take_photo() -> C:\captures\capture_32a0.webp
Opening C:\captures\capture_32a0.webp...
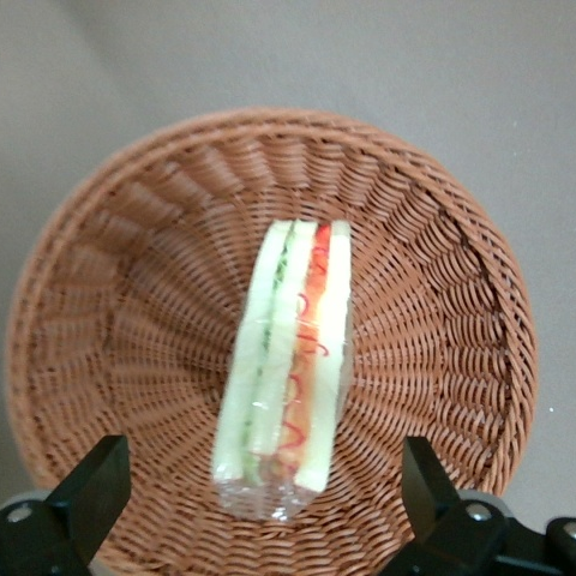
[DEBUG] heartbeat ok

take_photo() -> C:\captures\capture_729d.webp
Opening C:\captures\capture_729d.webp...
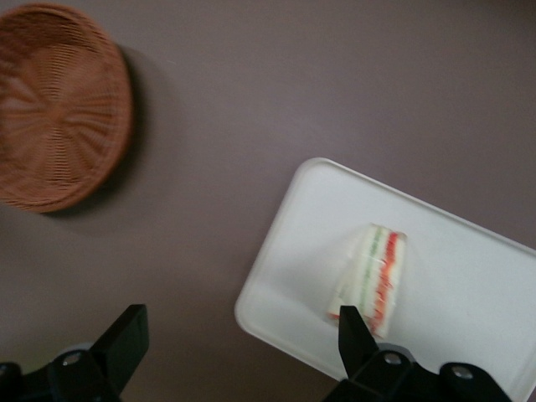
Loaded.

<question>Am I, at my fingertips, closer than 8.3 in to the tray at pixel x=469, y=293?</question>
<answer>nope</answer>
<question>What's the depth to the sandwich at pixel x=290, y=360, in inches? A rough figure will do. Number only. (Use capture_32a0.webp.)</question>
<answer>8</answer>
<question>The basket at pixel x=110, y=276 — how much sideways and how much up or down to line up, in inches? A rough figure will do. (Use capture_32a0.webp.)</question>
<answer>4 left / 2 up</answer>
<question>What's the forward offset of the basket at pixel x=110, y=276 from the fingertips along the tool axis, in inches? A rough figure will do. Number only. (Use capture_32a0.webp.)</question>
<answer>5</answer>
